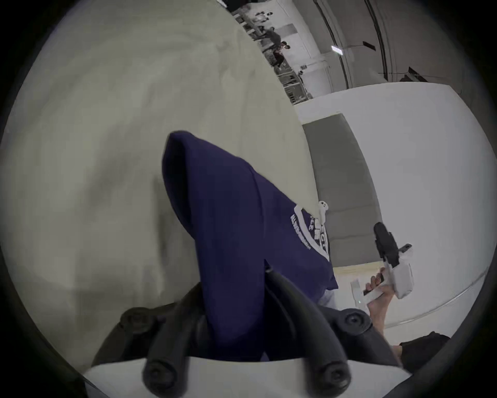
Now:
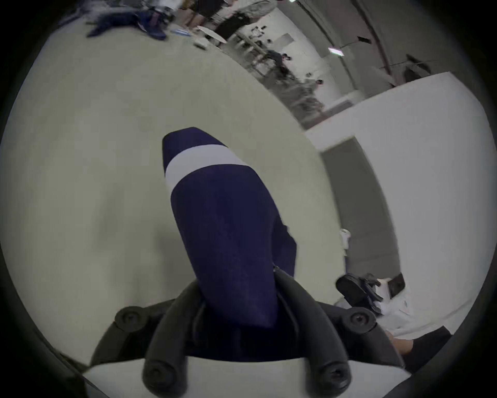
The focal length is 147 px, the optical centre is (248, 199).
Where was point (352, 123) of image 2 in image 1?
[340, 103]
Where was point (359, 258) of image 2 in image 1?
[336, 236]
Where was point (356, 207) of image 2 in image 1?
[335, 178]
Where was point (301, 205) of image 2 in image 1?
[270, 117]
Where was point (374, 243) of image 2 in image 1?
[356, 220]
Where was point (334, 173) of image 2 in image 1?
[314, 143]
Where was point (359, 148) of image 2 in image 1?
[344, 123]
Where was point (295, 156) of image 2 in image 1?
[271, 86]
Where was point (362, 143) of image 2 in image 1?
[348, 121]
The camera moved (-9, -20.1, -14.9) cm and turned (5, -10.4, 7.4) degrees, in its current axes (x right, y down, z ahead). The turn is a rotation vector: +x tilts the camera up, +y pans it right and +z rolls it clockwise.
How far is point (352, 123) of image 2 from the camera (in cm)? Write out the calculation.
In image 1: (340, 103)
Lens distortion: too large to triangulate
Depth by eye ~ 113.6 cm
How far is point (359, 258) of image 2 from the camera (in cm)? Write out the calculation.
In image 1: (336, 236)
Lens distortion: too large to triangulate
Depth by eye ~ 75.0 cm
